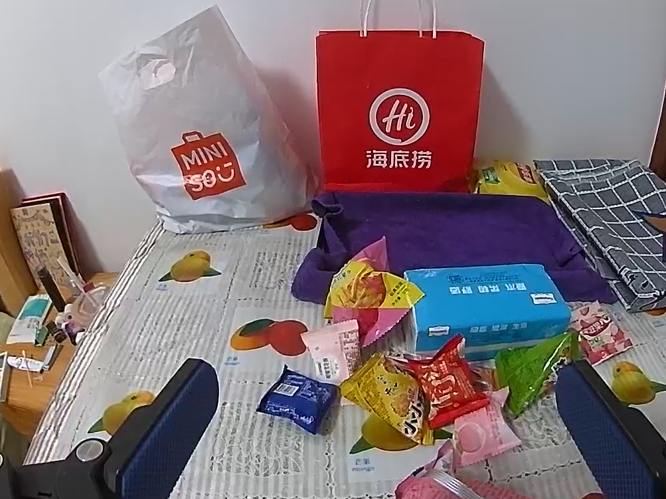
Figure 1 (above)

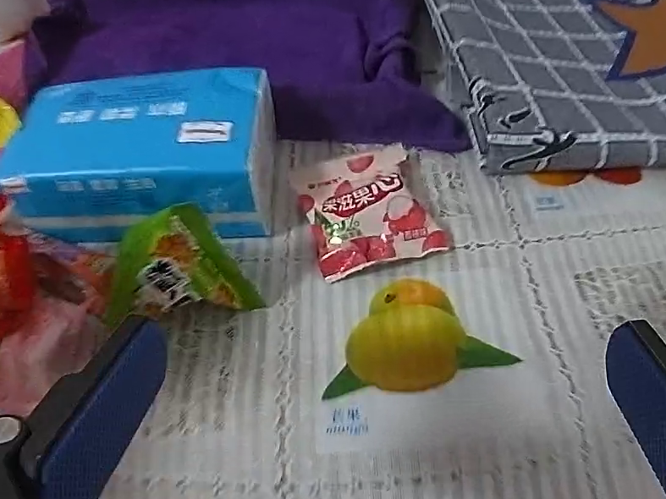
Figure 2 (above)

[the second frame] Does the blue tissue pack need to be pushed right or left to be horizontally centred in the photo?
Right.
